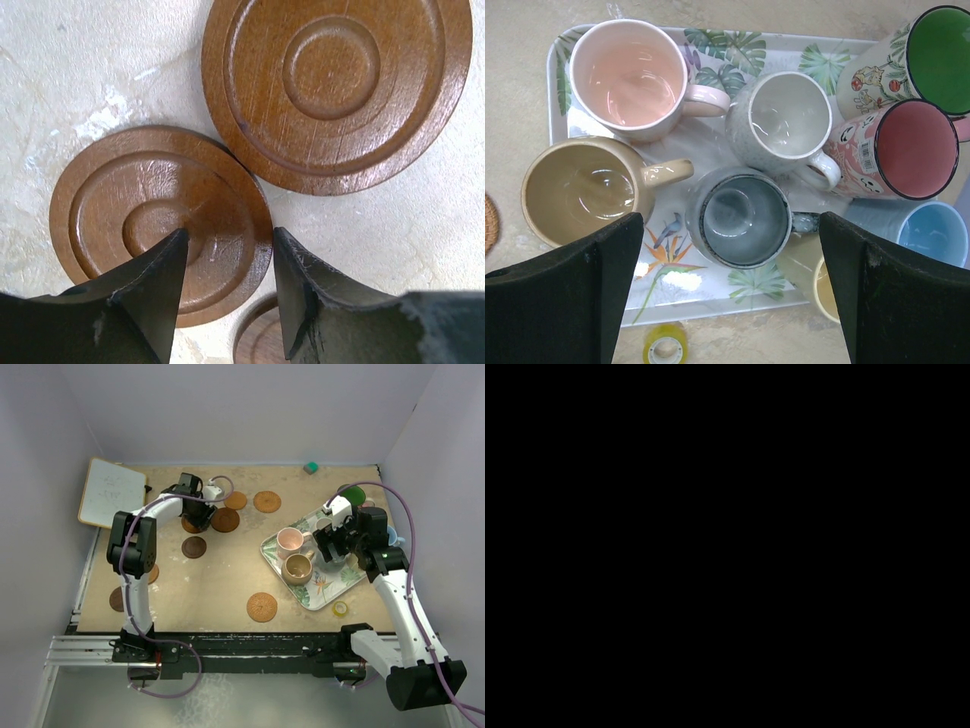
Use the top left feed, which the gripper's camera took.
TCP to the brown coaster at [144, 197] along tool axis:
0.9 centimeters
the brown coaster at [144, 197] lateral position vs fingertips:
Left 4.0 centimeters
